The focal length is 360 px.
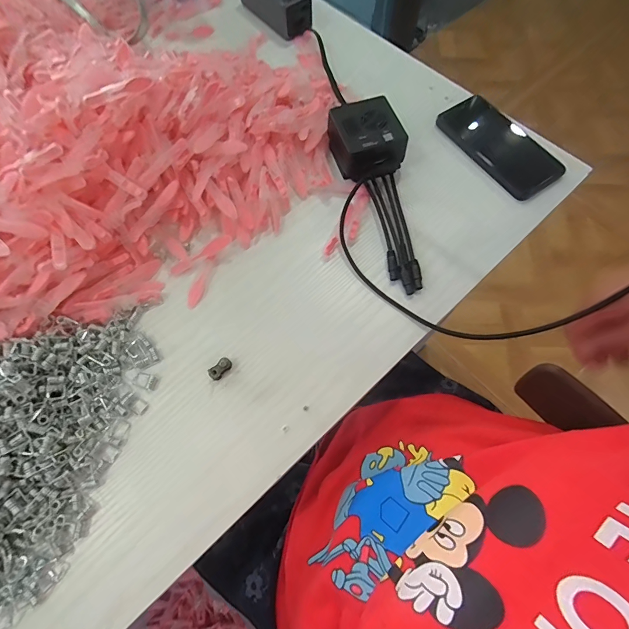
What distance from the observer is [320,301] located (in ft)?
1.29

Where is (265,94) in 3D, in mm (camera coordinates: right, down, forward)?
(-61, -272, 447)

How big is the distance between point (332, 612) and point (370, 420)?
18.5 cm

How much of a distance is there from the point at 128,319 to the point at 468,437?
0.36 metres

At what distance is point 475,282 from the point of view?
1.239 feet

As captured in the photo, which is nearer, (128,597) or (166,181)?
(128,597)

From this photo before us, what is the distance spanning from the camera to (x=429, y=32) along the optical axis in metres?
1.74

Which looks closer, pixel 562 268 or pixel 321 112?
pixel 321 112

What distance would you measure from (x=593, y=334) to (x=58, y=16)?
769 mm

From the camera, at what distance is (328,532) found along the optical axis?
33.7 cm

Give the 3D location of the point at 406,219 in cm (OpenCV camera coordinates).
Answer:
(10.7, -11.2, 42.3)

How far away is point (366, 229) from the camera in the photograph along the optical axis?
0.42 meters

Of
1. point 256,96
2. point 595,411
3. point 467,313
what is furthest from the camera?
point 467,313

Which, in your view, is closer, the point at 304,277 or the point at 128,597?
the point at 128,597

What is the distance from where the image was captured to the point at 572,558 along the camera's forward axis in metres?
0.18

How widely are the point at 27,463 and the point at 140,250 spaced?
0.715ft

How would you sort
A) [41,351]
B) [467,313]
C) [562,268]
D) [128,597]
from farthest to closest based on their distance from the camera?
[562,268], [467,313], [41,351], [128,597]

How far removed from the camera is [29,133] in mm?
347

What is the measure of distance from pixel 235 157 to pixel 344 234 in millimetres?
156

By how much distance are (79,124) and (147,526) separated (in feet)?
1.26

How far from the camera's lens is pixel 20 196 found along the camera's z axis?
0.34m

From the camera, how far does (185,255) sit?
40.4 centimetres

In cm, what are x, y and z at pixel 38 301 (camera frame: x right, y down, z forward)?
(-25.7, -1.2, 33.7)
